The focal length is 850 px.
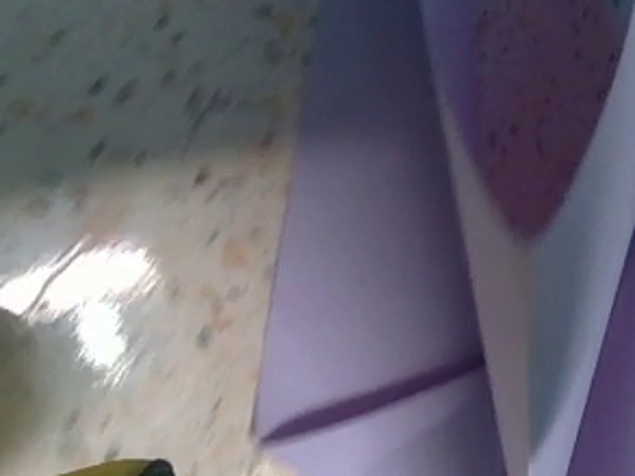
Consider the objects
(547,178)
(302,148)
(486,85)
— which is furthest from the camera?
(547,178)

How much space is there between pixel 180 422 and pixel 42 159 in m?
0.044

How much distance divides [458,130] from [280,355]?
44 millimetres

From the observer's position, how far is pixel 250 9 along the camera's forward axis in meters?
0.102

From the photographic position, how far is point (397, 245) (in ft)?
0.443

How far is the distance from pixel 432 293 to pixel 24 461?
2.75 inches

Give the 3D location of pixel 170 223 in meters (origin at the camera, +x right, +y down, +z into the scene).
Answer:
(-0.018, -0.002, 0.106)

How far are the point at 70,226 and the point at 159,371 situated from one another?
0.083 feet

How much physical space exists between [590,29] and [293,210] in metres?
0.071

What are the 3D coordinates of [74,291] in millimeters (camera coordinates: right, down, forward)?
(-27, 6, 101)

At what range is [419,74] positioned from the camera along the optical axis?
0.125 meters

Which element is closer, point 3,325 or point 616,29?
point 3,325

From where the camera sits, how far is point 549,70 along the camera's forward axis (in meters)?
0.146

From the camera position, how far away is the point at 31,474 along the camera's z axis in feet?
0.348

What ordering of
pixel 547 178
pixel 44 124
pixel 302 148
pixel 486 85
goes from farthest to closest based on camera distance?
pixel 547 178
pixel 486 85
pixel 302 148
pixel 44 124

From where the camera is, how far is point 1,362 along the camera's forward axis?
0.322 ft

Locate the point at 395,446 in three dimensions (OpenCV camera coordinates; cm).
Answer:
(1.4, 3.8, 15.4)

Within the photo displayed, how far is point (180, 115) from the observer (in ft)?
0.333

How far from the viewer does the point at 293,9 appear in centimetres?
10.6

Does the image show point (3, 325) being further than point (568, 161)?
No

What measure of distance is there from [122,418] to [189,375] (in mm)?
10

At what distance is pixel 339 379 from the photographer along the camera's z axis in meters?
0.137

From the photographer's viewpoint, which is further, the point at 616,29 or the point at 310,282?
the point at 616,29
